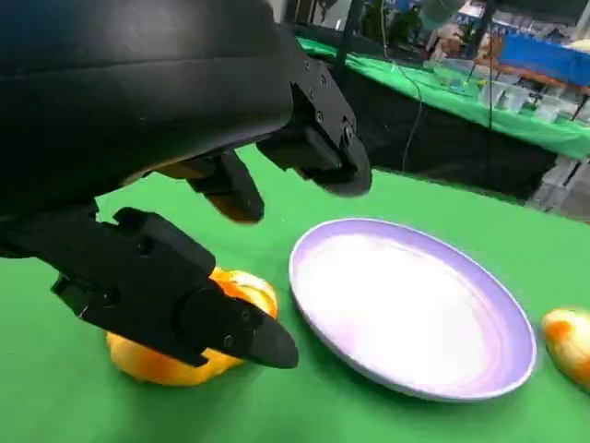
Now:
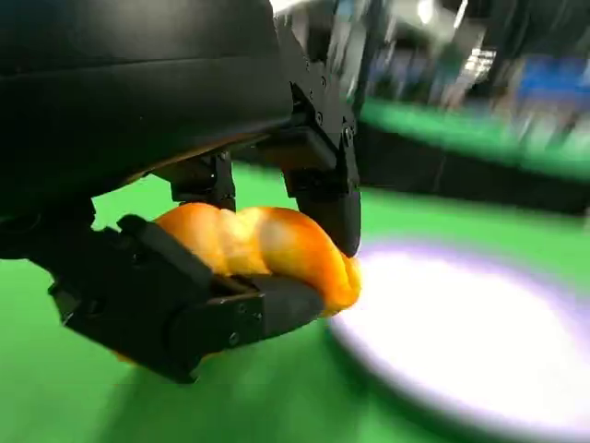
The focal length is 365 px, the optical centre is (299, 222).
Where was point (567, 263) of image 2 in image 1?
[507, 236]
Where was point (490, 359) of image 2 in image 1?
[422, 327]
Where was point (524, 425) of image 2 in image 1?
[434, 379]
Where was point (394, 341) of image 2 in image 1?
[349, 310]
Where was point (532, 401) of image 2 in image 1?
[445, 361]
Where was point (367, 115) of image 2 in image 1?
[351, 62]
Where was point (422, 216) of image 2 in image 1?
[391, 182]
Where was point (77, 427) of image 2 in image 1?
[108, 379]
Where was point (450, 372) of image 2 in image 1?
[389, 337]
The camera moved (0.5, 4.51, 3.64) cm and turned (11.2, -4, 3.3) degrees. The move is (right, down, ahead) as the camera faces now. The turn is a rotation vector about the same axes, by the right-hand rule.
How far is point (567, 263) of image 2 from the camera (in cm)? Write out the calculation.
Same point in image 1: (507, 236)
Lens distortion: small
Without the rotation = (507, 236) rotated by (-11.2, 4, -3.3) degrees = (551, 297)
Disparity in y = 297 - 263 = 34 px
Pixels from centre = 297 - 222 = 75 px
Depth = (focal length × move down - pixels from centre × move ahead) / disparity = (365 × 4.51 - 75 × 3.64) / 34 = (1646.15 - 273) / 34 = 1373.15 / 34 = 40.4 cm
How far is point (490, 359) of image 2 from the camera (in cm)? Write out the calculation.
Same point in image 1: (422, 327)
Lens distortion: small
Without the rotation = (422, 327) rotated by (-11.2, 4, -3.3) degrees = (471, 405)
Disparity in y = 405 - 359 = 46 px
Pixels from centre = 405 - 222 = 183 px
Depth = (focal length × move down - pixels from centre × move ahead) / disparity = (365 × 4.51 - 183 × 3.64) / 46 = (1646.15 - 666.12) / 46 = 980.03 / 46 = 21.3 cm
